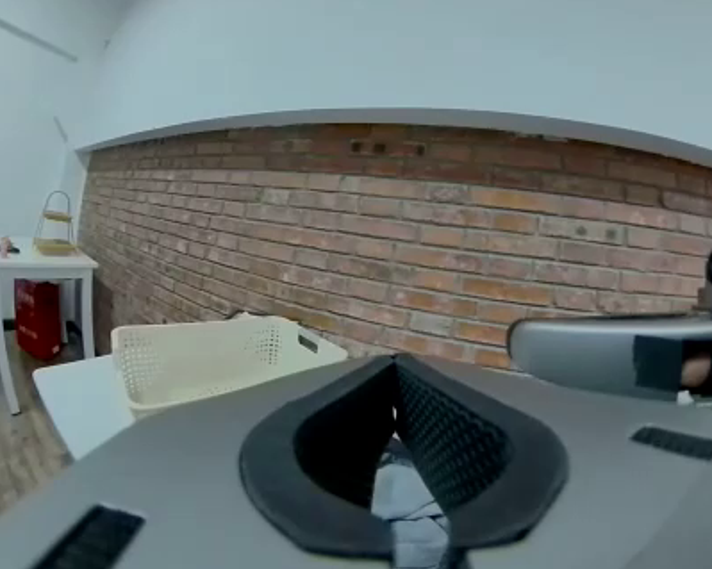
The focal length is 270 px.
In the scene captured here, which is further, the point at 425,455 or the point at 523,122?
the point at 523,122

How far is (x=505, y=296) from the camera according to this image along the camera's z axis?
0.61 m

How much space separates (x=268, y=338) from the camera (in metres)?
0.64

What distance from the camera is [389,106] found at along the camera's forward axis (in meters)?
0.53

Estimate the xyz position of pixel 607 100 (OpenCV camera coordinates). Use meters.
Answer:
(0.539, -0.377, 0.339)

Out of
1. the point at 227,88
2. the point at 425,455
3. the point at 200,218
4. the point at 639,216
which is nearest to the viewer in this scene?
the point at 425,455

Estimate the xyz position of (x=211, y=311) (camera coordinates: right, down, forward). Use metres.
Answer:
(-0.550, 0.114, 0.999)

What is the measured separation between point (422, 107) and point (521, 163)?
0.30 meters

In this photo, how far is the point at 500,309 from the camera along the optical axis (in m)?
0.62

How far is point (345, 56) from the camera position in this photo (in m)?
0.56

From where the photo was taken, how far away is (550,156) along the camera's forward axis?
523mm

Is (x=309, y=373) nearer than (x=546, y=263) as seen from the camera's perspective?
Yes

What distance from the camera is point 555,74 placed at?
14.71 inches

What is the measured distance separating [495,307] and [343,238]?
45.3 centimetres

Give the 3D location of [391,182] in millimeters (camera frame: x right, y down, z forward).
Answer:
(95, -279, 695)

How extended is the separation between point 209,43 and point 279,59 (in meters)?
0.46

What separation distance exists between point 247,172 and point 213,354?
645mm

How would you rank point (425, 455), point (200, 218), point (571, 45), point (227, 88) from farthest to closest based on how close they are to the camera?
point (200, 218) → point (227, 88) → point (571, 45) → point (425, 455)

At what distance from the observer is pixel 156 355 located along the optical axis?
18.40 inches

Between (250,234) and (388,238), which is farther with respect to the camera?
(250,234)

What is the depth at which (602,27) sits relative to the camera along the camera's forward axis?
0.29 metres

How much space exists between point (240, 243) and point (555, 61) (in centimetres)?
107.2

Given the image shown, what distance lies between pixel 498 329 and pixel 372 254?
1.275 feet
